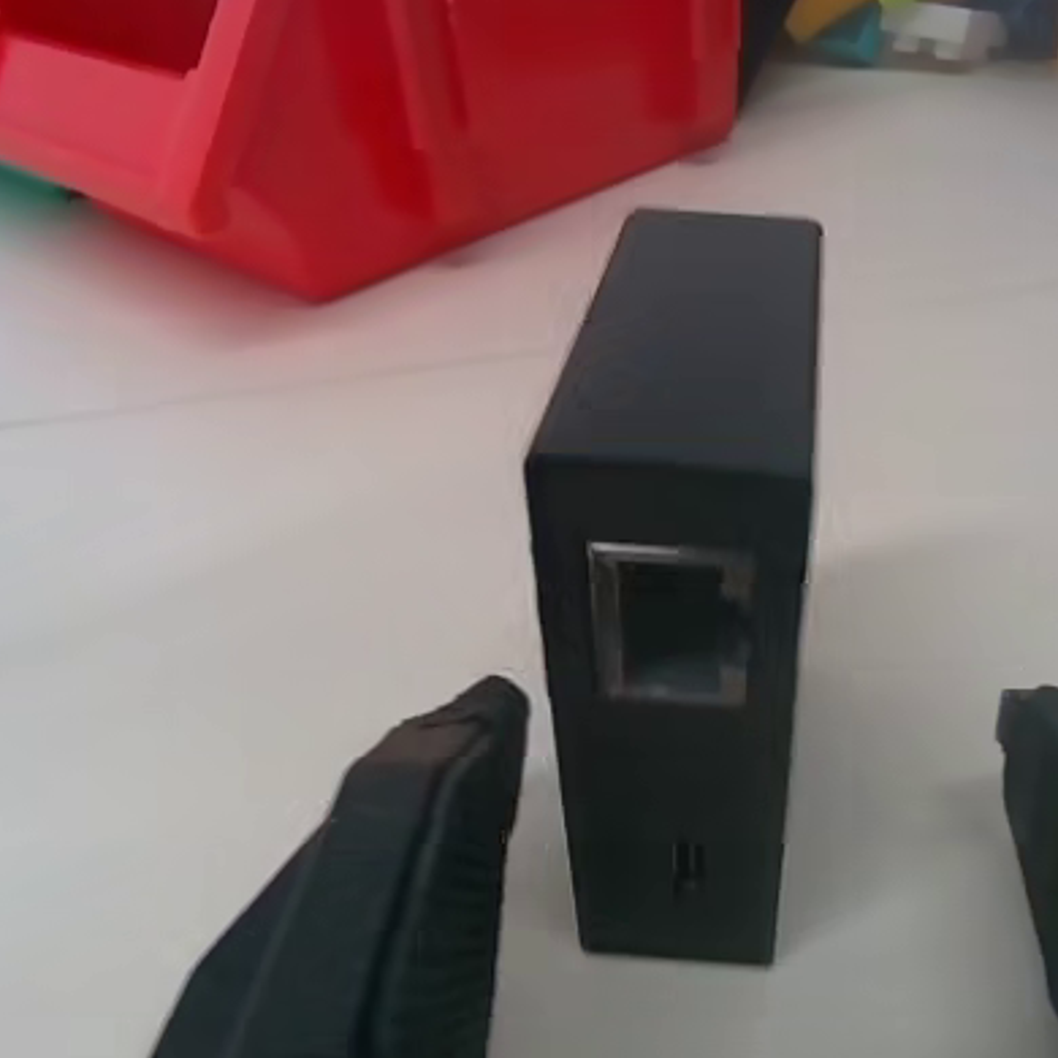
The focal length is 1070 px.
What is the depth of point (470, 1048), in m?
0.087
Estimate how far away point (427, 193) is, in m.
0.232
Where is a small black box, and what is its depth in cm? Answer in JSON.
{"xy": [679, 560], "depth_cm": 7.8}
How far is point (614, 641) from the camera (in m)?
0.083
